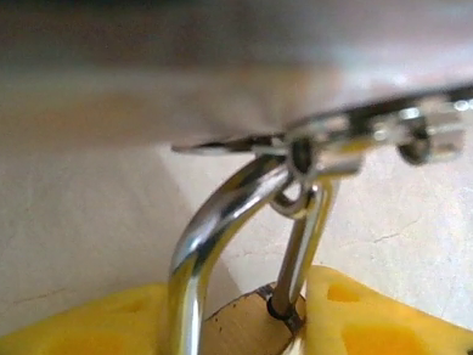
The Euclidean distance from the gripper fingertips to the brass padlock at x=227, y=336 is 1.1 centimeters.
